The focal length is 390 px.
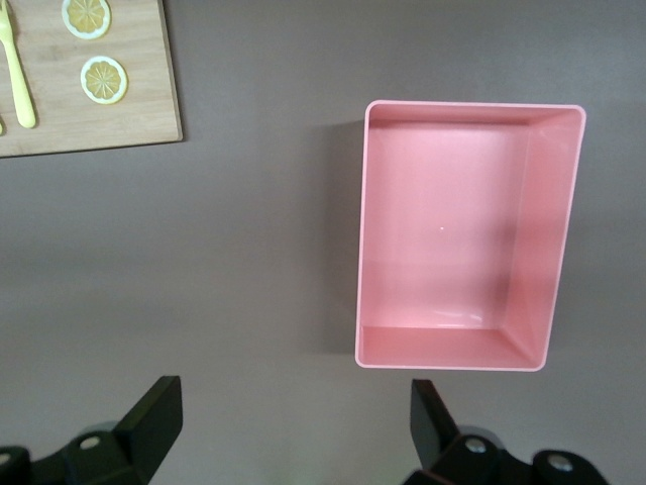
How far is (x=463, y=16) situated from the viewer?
1.608 ft

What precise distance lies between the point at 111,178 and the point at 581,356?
738 millimetres

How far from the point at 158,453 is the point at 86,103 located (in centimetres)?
53.0

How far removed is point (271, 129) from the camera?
1.726 feet

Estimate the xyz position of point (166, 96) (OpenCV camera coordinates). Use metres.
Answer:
(-0.209, -0.193, 0.508)

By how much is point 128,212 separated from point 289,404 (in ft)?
1.24

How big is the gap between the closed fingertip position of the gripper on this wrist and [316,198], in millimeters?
401

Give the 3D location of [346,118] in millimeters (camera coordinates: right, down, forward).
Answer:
(28, -167, 521)

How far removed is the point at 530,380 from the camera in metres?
0.60

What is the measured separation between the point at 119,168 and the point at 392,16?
0.42 meters

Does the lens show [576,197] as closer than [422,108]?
No

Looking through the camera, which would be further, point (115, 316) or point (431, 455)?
point (115, 316)

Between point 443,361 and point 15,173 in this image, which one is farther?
point 15,173

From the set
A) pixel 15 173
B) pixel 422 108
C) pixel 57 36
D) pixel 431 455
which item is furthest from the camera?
pixel 15 173

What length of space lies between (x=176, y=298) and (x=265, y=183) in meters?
0.22

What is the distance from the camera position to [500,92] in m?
0.51

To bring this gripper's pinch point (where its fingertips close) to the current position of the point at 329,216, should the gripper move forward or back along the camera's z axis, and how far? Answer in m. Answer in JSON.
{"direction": "forward", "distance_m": 0.387}

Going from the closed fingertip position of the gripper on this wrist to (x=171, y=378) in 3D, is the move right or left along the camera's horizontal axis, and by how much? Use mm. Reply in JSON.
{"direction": "left", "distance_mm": 48}

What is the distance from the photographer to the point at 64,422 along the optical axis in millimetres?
631

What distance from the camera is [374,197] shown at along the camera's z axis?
54.1 cm

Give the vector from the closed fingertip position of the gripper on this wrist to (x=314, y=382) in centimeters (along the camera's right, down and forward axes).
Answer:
(-0.7, 15.6, 44.4)

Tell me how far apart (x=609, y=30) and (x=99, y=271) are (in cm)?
76.3

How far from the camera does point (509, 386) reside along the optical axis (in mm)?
601

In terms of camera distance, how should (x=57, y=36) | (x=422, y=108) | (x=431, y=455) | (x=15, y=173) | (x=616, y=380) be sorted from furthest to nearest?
(x=616, y=380)
(x=15, y=173)
(x=57, y=36)
(x=422, y=108)
(x=431, y=455)

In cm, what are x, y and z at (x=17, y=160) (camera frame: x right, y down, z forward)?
(-42.9, -11.7, 53.9)

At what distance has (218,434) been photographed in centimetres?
63.1

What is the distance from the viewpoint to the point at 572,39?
0.49 meters
